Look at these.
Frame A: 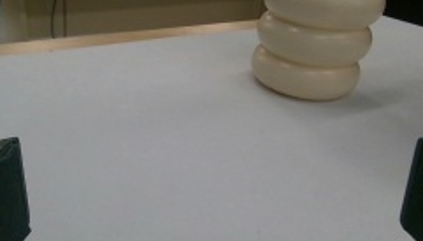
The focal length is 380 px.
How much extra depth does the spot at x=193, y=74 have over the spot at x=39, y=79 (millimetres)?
52 mm

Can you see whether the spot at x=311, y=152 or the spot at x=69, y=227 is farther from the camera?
The spot at x=311, y=152

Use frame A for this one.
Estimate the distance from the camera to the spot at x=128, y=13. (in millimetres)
1630 mm

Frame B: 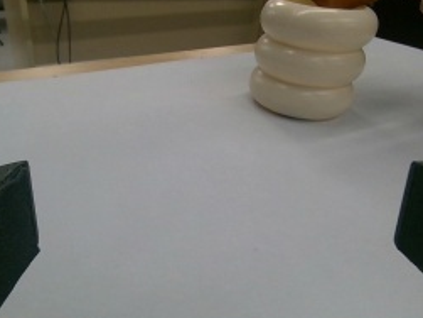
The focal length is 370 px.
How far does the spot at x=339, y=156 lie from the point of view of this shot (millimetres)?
308 mm

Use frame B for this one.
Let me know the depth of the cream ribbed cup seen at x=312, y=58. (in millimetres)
328 mm

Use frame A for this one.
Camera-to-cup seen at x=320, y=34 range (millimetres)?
334 mm

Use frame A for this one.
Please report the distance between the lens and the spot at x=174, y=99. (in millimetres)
335 mm

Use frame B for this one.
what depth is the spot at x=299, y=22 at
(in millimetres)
318 mm

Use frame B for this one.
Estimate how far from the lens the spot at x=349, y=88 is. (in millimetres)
359 mm

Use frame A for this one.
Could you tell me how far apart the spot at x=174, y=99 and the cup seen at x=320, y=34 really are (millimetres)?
134 mm

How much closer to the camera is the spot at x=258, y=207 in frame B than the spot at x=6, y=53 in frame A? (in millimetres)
183 mm

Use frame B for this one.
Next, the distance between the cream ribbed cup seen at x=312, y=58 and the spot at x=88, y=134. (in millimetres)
203 mm

